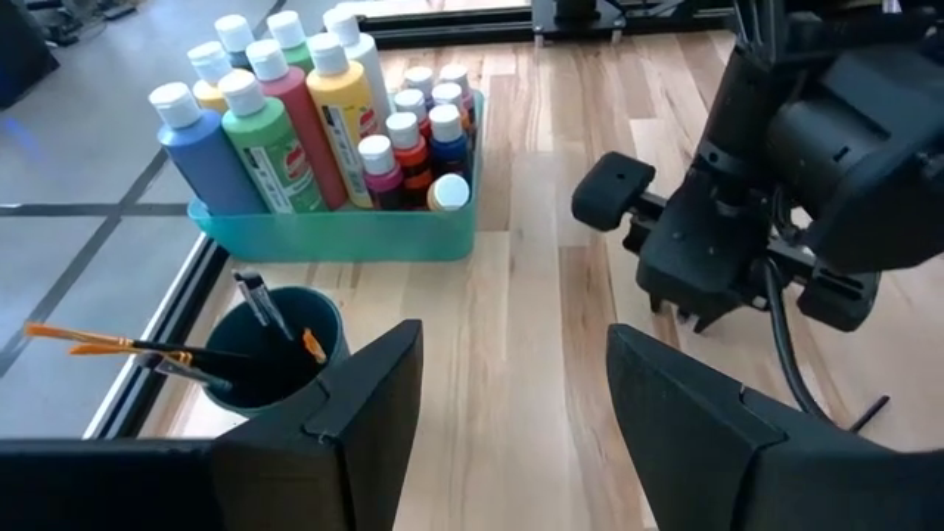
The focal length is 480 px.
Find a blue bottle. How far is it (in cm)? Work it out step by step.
Pixel: (192, 137)
Opposite edges: (168, 84), (233, 215)
Apparent size = √((233 − 168)² + (215 − 84)²) = 146 px
Actual size ≈ 10.9 cm
Distance = focal length × actual size ÷ apparent size = 480 × 10.9 ÷ 146 = 35.8 cm
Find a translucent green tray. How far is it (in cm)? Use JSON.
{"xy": [348, 235], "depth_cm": 41.6}
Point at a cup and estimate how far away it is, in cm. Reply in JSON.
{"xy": [241, 337], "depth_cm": 29.2}
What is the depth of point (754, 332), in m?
0.361
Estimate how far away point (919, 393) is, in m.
0.321
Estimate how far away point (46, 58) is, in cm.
261.2
